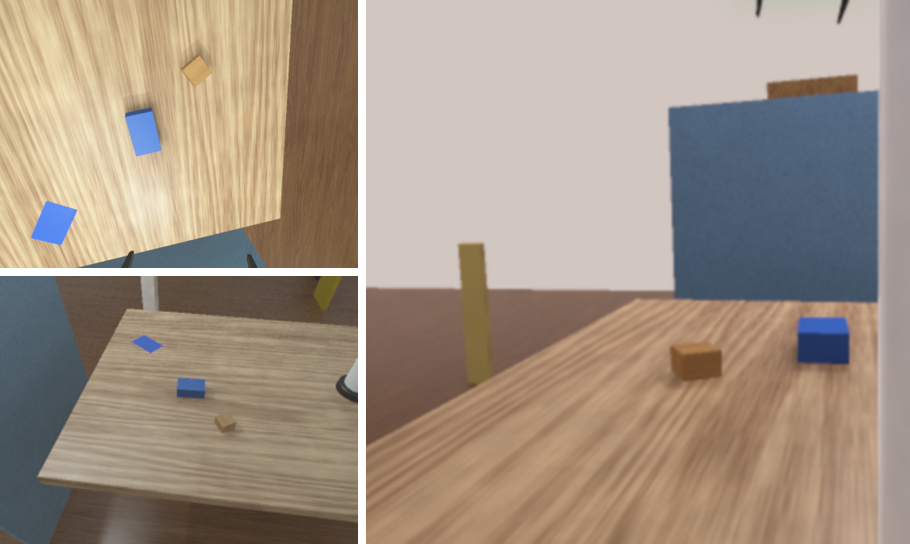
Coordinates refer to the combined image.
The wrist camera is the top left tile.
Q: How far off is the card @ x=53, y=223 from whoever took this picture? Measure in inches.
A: 17.0
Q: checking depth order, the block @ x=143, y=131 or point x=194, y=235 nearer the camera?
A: block @ x=143, y=131
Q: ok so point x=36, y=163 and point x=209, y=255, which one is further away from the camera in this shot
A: point x=209, y=255
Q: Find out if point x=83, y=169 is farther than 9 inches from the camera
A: Yes
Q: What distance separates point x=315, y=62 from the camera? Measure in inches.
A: 45.2
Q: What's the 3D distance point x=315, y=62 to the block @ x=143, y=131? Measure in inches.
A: 43.4
